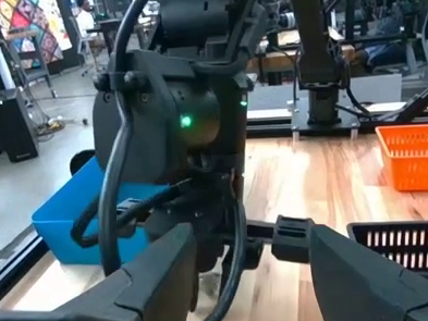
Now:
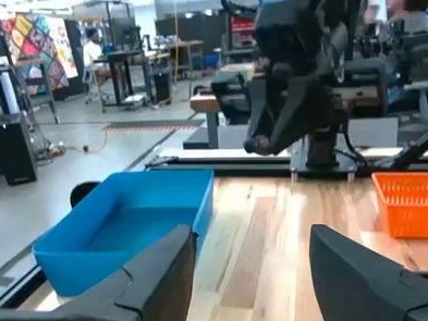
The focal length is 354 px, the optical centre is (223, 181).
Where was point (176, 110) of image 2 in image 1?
hidden
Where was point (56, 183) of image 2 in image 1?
[58, 158]
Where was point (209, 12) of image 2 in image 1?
out of view
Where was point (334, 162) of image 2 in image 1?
[336, 119]
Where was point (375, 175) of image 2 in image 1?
[379, 129]
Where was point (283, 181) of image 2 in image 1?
[285, 140]
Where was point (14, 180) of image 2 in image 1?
[16, 156]
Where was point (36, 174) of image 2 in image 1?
[38, 150]
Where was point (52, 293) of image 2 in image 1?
[55, 262]
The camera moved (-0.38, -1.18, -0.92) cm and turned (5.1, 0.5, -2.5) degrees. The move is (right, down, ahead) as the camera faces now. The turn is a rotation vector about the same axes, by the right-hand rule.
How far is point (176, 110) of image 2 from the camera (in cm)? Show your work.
Same point in image 1: hidden, so can't triangulate
Depth by eye: about 528.3 cm
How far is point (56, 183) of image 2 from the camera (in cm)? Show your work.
Same point in image 1: (58, 158)
Lens distortion: small
Without the rotation = (58, 158) rotated by (-5.1, -0.5, 2.5) degrees = (55, 182)
Shift in x = 55 - 56 = -1 px, too small to triangulate
Depth by eye: about 318.4 cm
